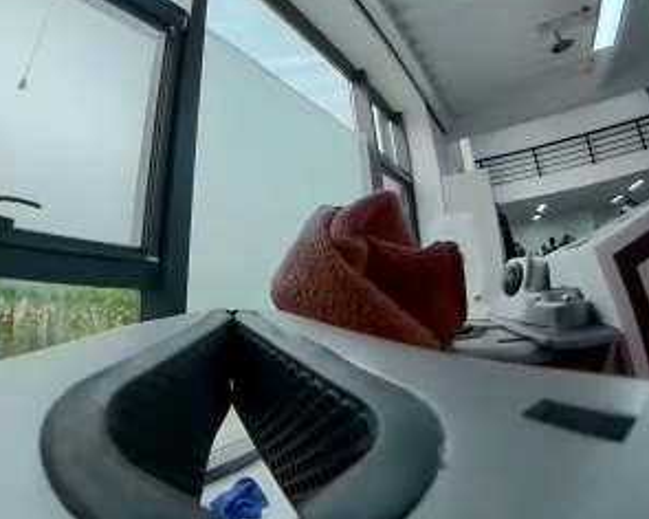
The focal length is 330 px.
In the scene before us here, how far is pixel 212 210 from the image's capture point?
1060mm

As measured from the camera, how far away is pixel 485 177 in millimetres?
2818

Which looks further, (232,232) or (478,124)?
(478,124)

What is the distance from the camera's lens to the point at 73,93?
620 millimetres

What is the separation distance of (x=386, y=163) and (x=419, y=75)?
0.994 m

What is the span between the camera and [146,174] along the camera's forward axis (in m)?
0.803

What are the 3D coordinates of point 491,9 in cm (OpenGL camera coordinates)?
(148.9, 184.1, -217.3)

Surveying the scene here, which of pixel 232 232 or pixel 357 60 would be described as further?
pixel 357 60

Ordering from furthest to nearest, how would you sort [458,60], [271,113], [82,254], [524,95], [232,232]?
[524,95], [458,60], [271,113], [232,232], [82,254]

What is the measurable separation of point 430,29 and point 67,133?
2.809 m

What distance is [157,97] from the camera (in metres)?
0.817

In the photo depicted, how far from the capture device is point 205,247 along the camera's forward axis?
3.395 ft

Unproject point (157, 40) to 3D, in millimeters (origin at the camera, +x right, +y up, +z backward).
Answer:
(-532, 708, -832)

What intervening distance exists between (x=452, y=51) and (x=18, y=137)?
3.294 metres

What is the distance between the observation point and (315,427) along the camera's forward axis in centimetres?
8.9

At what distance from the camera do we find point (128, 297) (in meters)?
0.835

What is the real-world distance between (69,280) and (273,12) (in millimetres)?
1743
